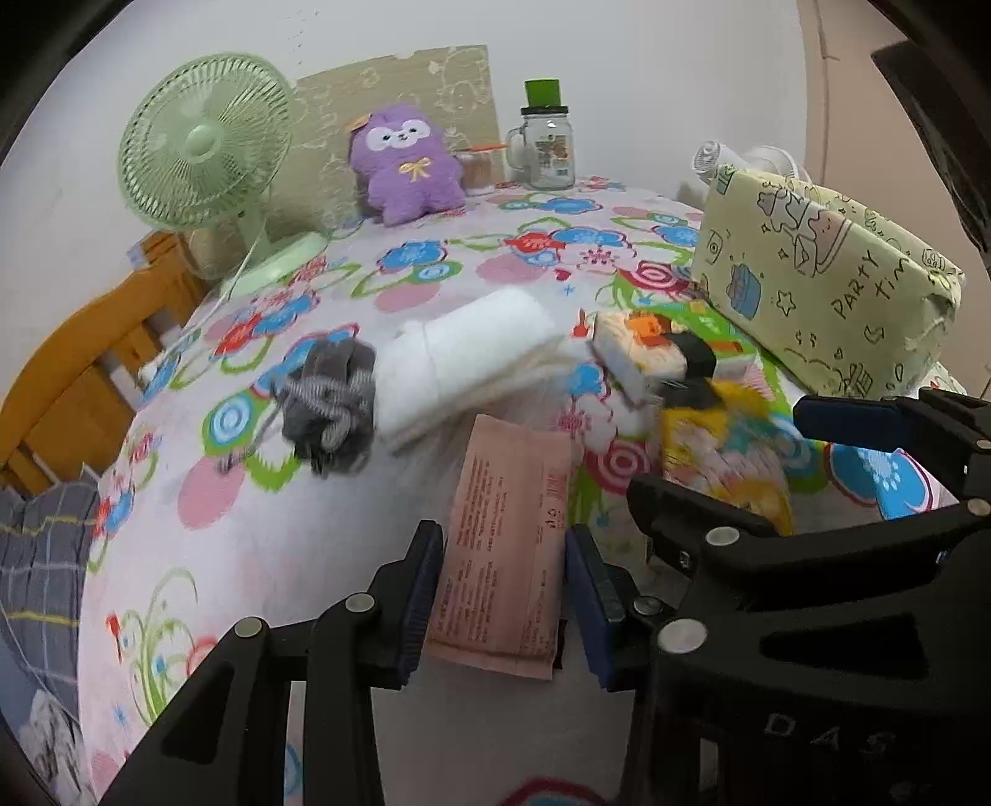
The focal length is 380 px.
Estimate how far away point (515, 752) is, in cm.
8.4
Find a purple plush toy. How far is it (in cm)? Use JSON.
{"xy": [404, 160], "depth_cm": 40.6}
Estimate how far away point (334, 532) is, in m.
0.145
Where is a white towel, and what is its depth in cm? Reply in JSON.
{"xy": [490, 348], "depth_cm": 15.1}
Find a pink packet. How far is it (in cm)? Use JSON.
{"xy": [497, 602], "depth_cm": 10.4}
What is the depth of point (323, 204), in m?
0.497
